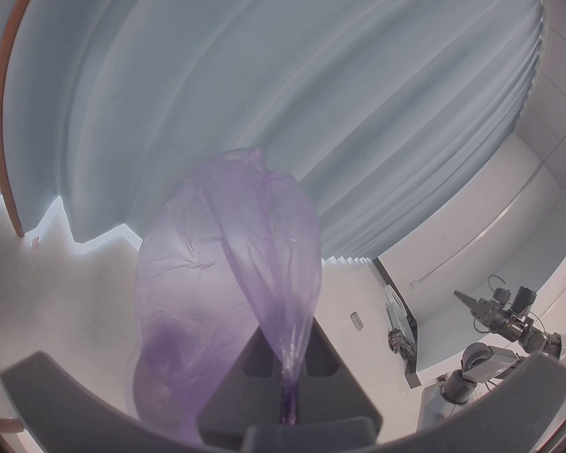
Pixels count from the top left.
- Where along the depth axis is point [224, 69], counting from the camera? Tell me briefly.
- Roughly 0.218 m from the viewpoint.
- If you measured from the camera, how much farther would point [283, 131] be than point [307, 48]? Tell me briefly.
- By about 0.177 m.
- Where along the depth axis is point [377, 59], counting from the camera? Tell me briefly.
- Estimated at 0.252 m.
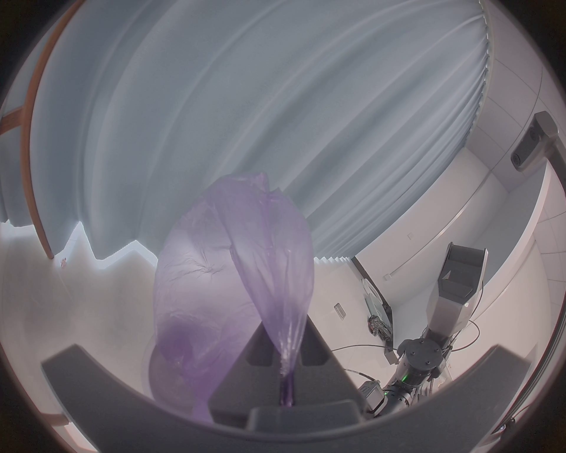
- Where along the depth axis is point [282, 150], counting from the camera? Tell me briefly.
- Roughly 0.359 m from the viewpoint.
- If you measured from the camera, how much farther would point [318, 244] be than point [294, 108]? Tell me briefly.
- By about 0.703 m.
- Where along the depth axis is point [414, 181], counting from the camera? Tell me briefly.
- Estimated at 1.007 m.
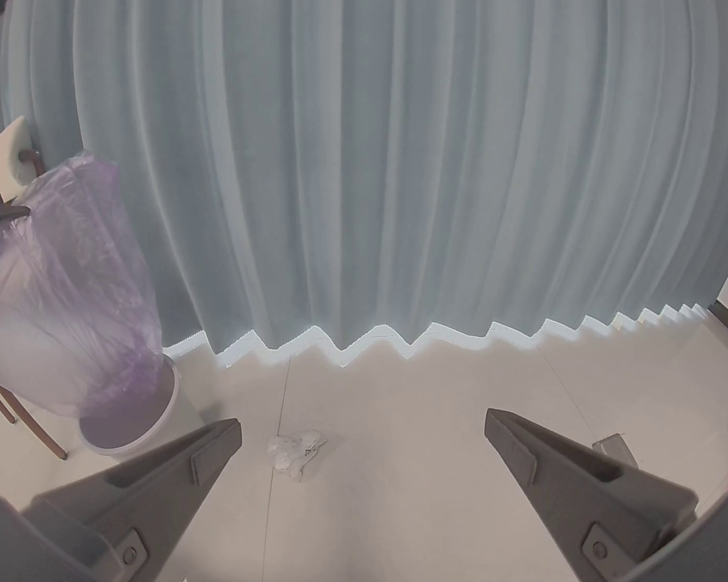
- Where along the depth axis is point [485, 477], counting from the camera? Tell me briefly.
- Roughly 0.471 m from the viewpoint.
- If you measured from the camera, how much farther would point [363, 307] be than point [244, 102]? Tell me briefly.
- By about 0.319 m.
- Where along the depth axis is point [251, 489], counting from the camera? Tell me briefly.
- Estimated at 0.457 m.
